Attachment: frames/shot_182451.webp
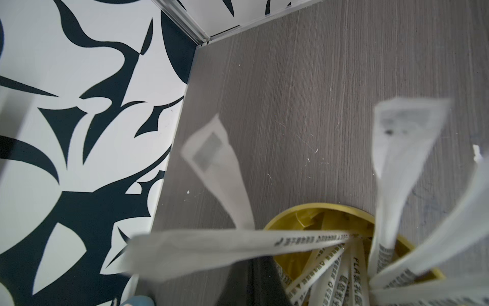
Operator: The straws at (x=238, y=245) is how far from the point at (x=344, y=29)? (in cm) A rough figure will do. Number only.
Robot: 37
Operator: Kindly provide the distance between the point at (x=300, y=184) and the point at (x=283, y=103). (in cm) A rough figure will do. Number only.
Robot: 15
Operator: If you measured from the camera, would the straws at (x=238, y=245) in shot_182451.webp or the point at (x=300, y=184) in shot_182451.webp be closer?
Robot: straws at (x=238, y=245) in shot_182451.webp
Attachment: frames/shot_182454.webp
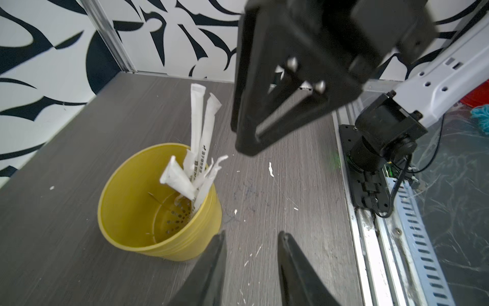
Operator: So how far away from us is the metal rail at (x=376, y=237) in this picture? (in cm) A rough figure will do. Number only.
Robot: 30
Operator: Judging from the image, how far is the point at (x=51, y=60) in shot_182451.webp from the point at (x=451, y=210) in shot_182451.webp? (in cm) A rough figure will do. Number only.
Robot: 64
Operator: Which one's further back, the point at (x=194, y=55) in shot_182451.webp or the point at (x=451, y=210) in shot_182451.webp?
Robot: point at (x=194, y=55) in shot_182451.webp
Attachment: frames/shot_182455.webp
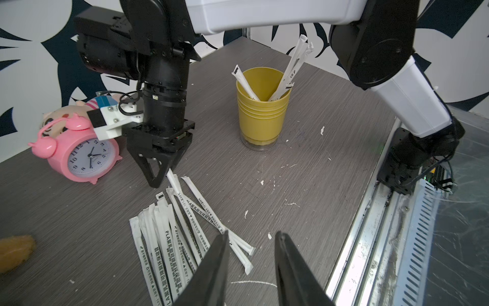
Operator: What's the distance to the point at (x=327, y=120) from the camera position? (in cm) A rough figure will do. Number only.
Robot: 51
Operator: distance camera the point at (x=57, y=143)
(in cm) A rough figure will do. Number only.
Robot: 31
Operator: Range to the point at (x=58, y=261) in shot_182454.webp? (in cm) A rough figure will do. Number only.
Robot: 28
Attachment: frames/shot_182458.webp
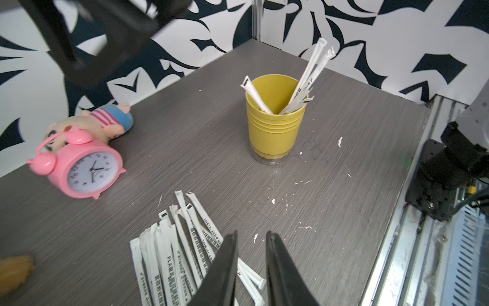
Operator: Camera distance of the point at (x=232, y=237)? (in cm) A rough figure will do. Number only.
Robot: 9
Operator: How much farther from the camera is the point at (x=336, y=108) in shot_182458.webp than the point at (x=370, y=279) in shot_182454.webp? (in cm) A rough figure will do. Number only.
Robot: 25
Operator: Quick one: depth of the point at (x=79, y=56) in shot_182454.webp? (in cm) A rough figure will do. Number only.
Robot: 50
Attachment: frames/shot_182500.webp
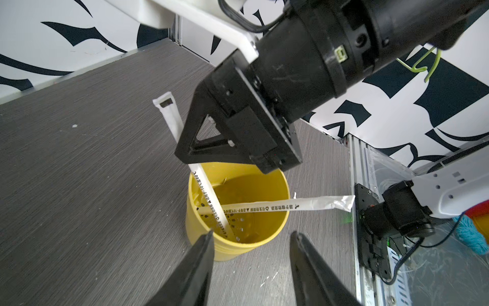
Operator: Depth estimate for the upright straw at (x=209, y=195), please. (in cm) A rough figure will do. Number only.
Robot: 18
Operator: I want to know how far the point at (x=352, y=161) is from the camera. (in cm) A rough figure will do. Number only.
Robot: 56
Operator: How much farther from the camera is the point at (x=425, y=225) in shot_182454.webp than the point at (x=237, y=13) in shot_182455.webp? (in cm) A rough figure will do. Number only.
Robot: 13
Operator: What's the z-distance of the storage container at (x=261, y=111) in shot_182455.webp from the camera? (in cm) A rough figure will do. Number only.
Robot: 34
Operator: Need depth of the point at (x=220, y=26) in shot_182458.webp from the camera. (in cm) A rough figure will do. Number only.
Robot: 68
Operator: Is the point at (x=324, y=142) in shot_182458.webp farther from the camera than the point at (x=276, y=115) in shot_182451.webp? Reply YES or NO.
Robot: YES
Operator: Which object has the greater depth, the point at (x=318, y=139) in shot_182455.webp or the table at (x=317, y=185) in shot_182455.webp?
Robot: point at (x=318, y=139) in shot_182455.webp
